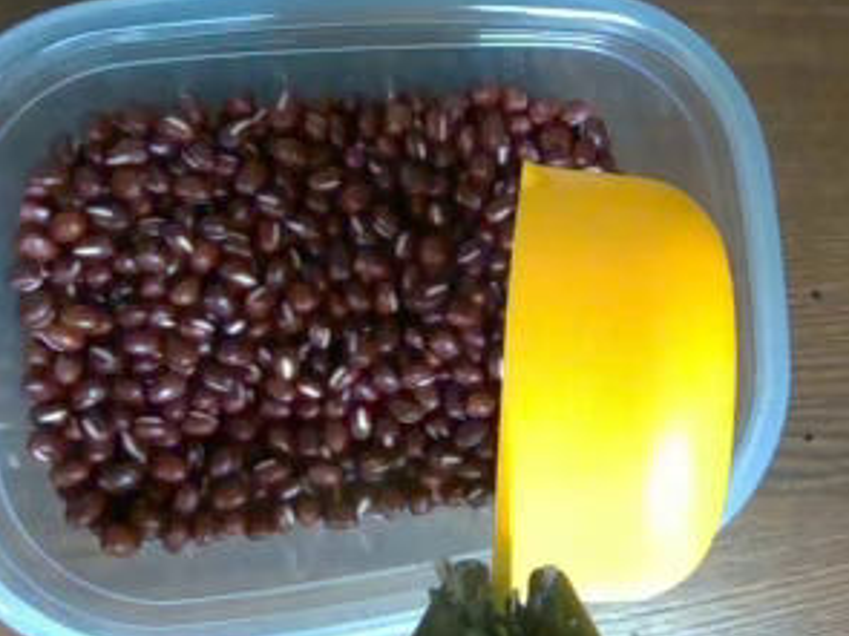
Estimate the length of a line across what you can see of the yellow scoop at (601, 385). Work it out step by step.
Real size ≈ 2.9 cm
Edge pixels: (506, 379), (736, 394)
Apparent size = √((736 - 506)² + (394 - 379)²) = 230 px
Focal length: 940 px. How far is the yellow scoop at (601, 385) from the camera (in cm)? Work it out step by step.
Distance = focal length · real size / apparent size = 940 · 2.9 / 230 = 11.9 cm
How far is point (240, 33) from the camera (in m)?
0.164
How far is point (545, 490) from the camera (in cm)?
10.8
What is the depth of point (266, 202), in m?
0.190
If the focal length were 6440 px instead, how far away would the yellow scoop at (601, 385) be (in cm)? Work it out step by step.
Distance = focal length · real size / apparent size = 6440 · 2.9 / 230 = 81.2 cm
